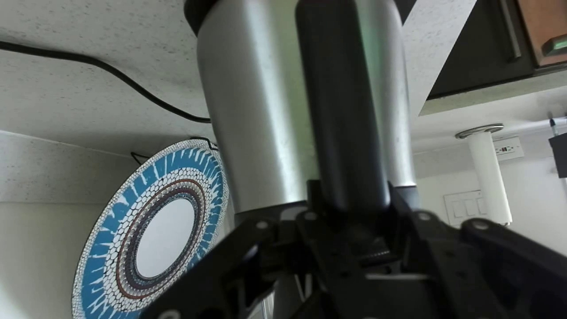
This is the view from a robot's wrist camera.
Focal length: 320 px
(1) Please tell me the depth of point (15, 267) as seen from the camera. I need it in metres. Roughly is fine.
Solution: roughly 0.46 m
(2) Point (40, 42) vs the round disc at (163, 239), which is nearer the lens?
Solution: point (40, 42)
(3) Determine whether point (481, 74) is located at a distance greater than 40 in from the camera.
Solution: no
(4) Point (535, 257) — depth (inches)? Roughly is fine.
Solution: roughly 4 in
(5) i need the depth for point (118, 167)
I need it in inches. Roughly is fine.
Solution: roughly 26 in
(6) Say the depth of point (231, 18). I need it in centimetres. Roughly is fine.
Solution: roughly 19 cm
